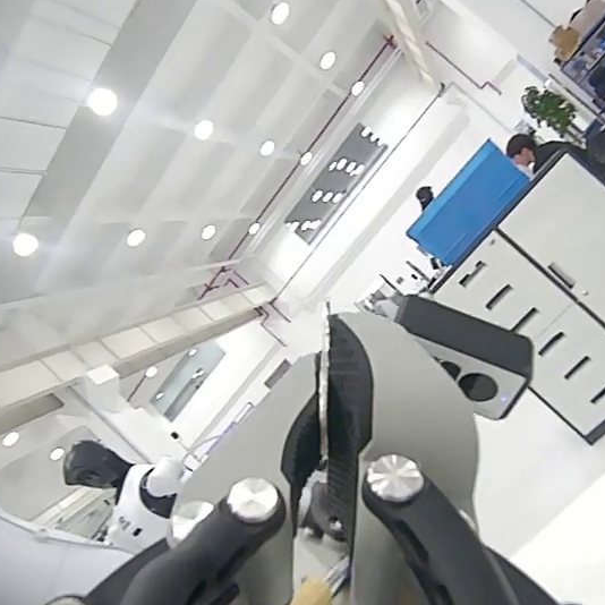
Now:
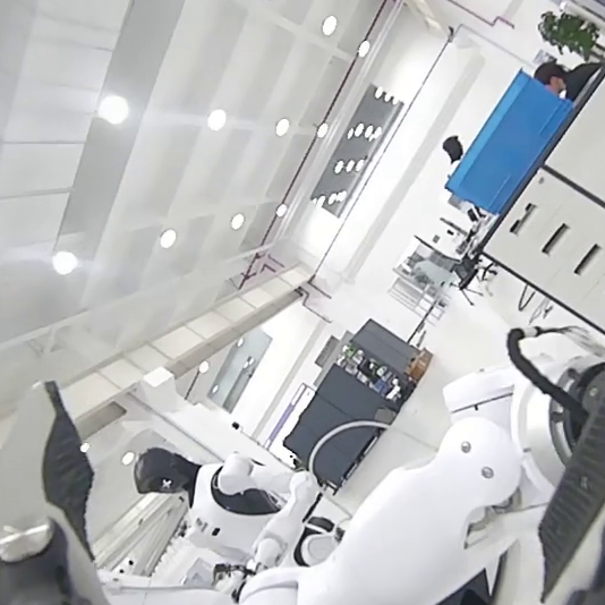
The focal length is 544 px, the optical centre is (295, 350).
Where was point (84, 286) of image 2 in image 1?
[41, 271]
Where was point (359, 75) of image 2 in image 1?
[349, 112]
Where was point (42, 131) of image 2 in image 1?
[29, 111]
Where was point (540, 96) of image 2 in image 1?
[503, 165]
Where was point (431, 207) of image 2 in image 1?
[398, 250]
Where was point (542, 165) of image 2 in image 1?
[495, 228]
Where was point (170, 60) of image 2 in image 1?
[168, 66]
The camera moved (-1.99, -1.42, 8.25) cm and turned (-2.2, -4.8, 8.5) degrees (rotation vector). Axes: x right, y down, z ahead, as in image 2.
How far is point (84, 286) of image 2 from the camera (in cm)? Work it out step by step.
In image 1: (41, 271)
Lens distortion: small
Without the rotation = (41, 271) rotated by (2.2, 4.8, -8.5) degrees = (83, 287)
Shift in x = 83 - 84 = -1 px, too small to triangulate
Estimated depth ≈ 536.7 cm
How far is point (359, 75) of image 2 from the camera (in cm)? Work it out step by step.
In image 1: (349, 112)
Lens distortion: small
Without the rotation = (349, 112) rotated by (2.2, 4.8, -8.5) degrees = (358, 75)
Shift in x = 358 - 359 = -1 px, too small to triangulate
Estimated depth ≈ 728.8 cm
